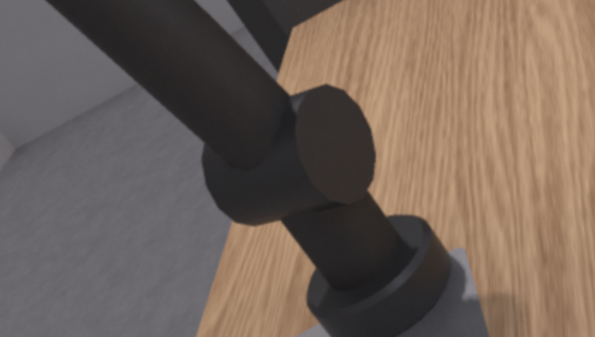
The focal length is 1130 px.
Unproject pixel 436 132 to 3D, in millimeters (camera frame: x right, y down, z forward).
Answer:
(112, -29, 911)

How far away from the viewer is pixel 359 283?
715 millimetres

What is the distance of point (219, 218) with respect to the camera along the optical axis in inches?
116.11

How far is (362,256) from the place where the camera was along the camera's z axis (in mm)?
707

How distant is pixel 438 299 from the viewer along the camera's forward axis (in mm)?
717

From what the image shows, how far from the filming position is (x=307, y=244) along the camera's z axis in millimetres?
709

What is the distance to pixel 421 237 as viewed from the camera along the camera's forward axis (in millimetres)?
720

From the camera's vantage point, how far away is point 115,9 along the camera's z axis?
0.60m

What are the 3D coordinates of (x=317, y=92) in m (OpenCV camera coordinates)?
(0.012, -0.045, 0.675)

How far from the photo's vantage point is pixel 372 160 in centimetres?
70.2

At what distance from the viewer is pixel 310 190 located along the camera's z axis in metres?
0.66
